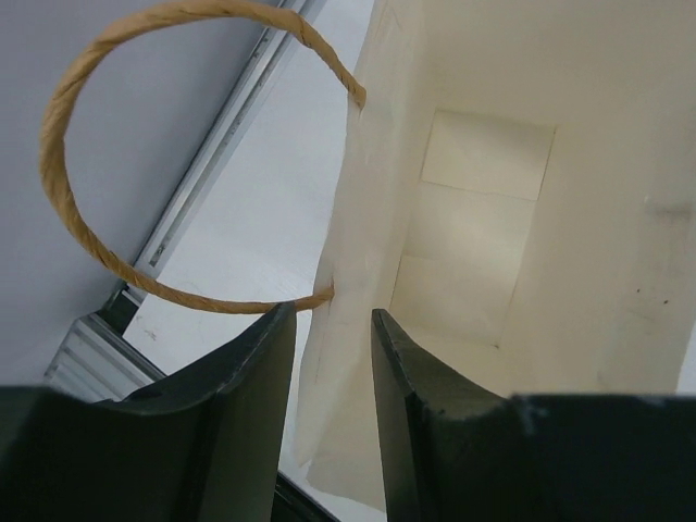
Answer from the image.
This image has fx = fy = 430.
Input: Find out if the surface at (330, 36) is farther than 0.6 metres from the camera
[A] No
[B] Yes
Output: [A] No
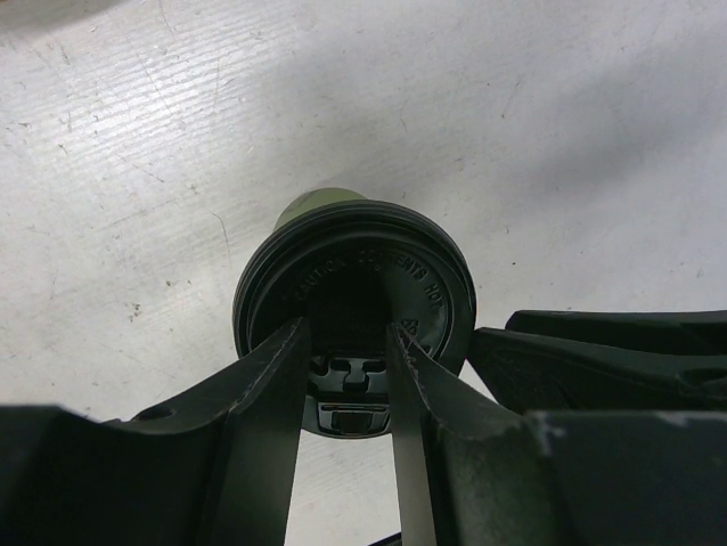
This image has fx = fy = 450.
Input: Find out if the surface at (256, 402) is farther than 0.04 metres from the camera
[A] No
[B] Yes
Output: [B] Yes
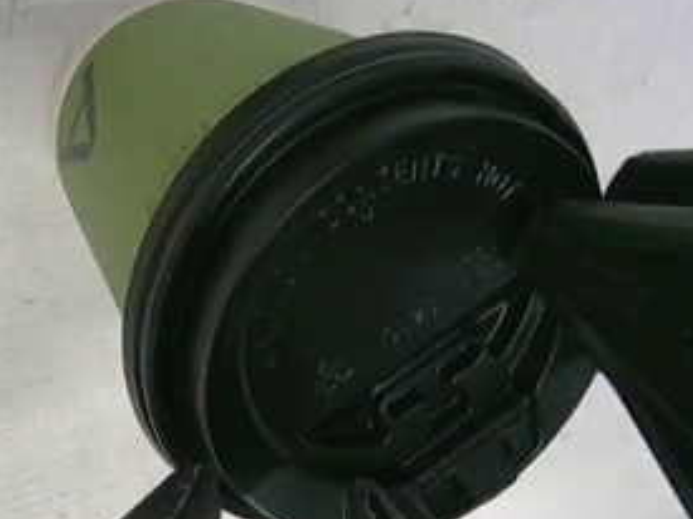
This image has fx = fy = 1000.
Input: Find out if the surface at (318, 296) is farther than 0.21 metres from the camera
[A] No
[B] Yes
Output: [A] No
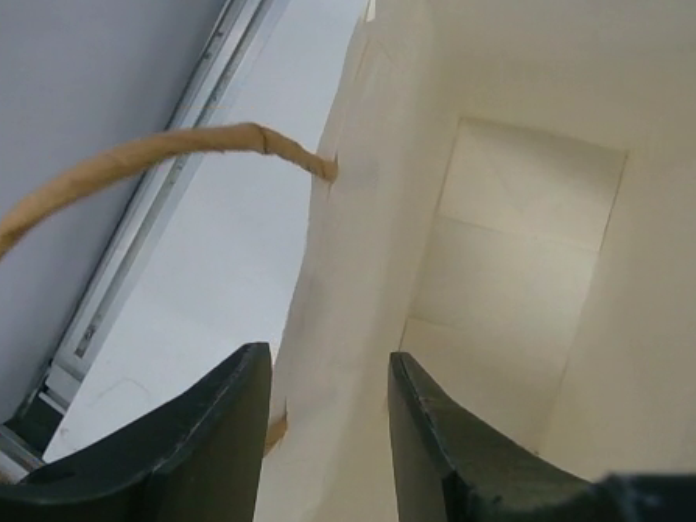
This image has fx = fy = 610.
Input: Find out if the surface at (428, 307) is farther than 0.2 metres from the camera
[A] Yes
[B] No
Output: [A] Yes
